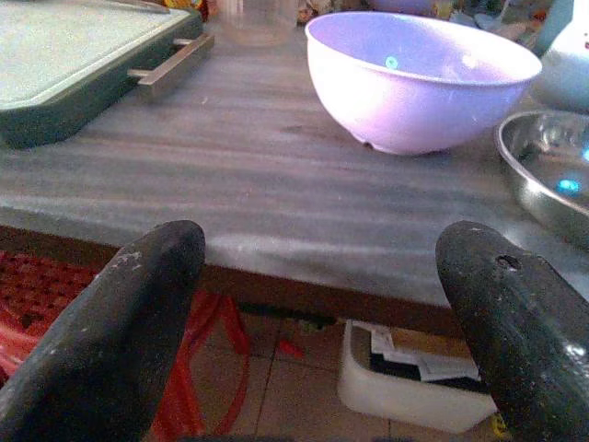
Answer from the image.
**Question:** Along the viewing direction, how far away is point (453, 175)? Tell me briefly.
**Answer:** Judging by eye, point (453, 175) is 9.1 inches from the camera.

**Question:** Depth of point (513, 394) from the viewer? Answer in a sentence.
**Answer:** Relative to the camera, point (513, 394) sits at a depth of 2.6 inches.

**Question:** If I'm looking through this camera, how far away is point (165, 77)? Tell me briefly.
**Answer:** The depth of point (165, 77) is 11.5 inches.

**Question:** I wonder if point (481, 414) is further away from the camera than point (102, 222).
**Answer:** yes

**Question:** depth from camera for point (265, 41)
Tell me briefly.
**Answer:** Looking through the camera, point (265, 41) is about 16.2 inches away.

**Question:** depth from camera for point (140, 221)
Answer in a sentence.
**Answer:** The estimated depth of point (140, 221) from the camera is 7.0 inches.

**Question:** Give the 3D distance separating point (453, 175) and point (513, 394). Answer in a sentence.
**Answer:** The direct distance between point (453, 175) and point (513, 394) works out to 7.2 inches.

